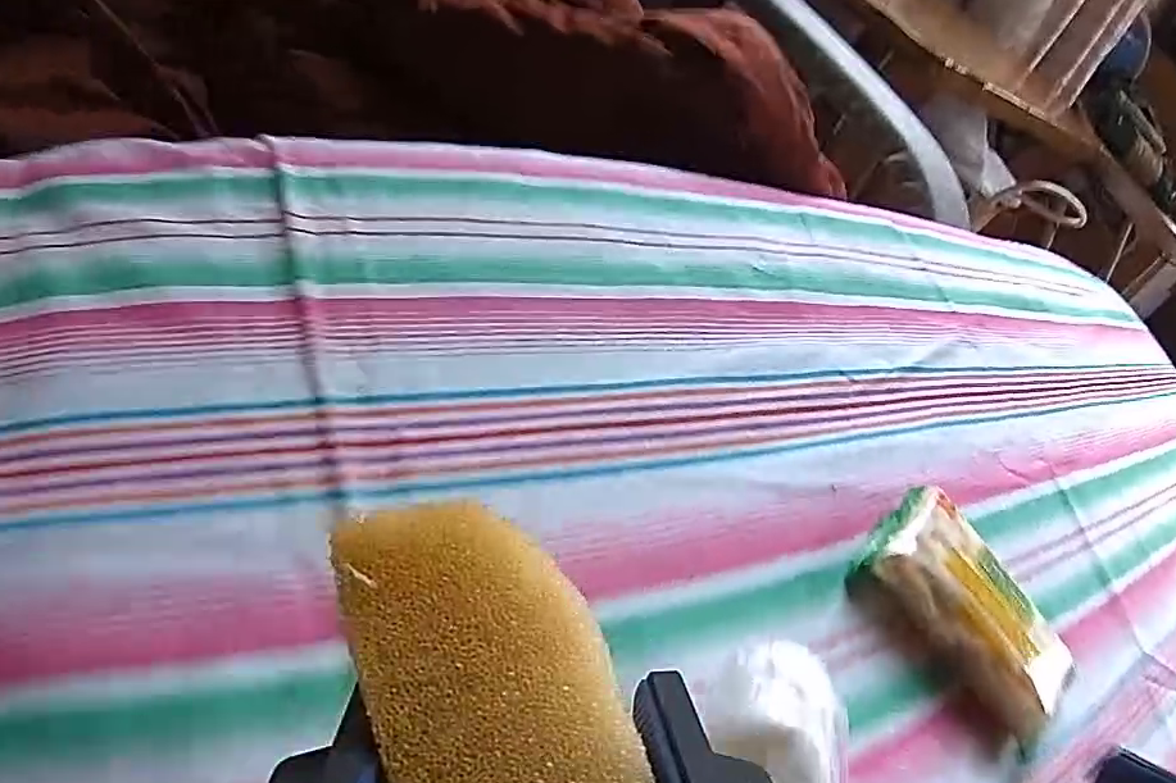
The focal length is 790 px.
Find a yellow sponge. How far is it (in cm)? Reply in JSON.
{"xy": [509, 747], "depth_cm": 9.3}
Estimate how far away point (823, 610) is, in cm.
24.4
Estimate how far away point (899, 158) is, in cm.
56.5
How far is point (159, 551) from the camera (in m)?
0.18
